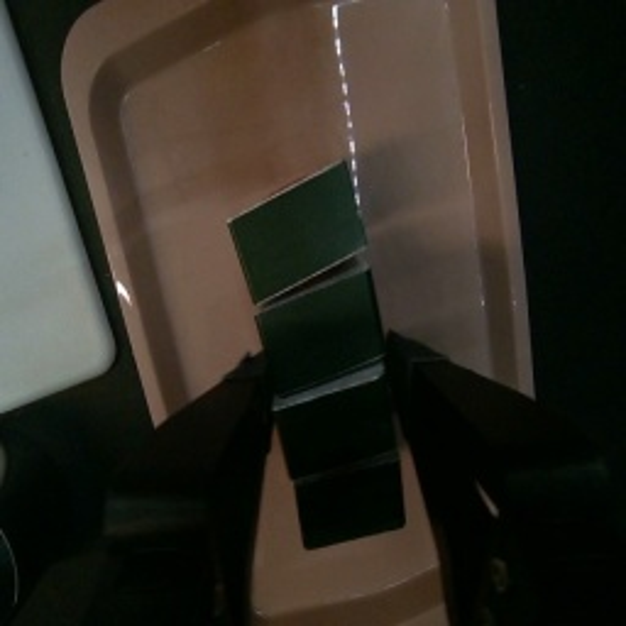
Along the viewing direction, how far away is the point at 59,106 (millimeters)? About 142 millimeters.
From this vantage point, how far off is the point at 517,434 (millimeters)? It's 79 millimeters away.
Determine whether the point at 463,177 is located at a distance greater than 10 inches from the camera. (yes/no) no
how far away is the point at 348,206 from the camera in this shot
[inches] I'd estimate 4.4 inches.
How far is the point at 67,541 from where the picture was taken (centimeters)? 17.1 centimeters from the camera.
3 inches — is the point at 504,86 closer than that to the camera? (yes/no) no
